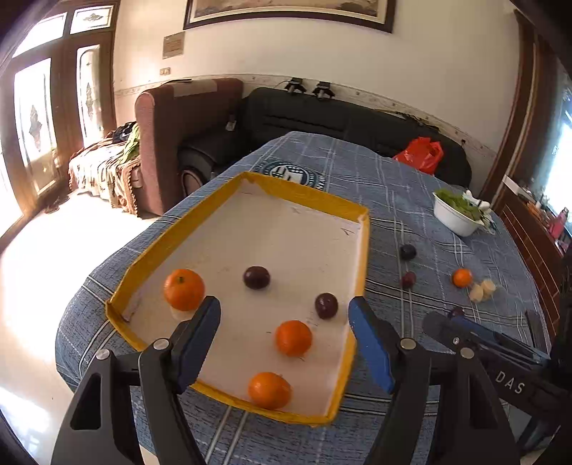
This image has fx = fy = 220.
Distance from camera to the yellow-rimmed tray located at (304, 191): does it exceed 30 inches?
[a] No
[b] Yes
a
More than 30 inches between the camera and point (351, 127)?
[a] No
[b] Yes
b
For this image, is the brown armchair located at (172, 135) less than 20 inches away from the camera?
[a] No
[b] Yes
a
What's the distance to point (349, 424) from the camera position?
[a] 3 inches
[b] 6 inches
b
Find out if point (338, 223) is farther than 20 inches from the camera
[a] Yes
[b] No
b
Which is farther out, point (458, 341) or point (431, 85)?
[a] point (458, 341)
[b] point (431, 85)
b
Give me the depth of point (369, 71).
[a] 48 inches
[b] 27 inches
a
